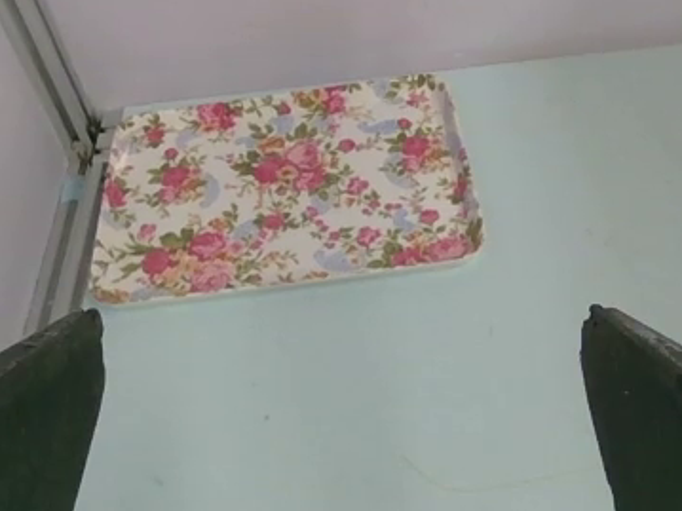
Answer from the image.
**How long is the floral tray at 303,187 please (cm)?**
It comes to about 30.1 cm.

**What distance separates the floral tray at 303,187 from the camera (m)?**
Its depth is about 0.665 m.

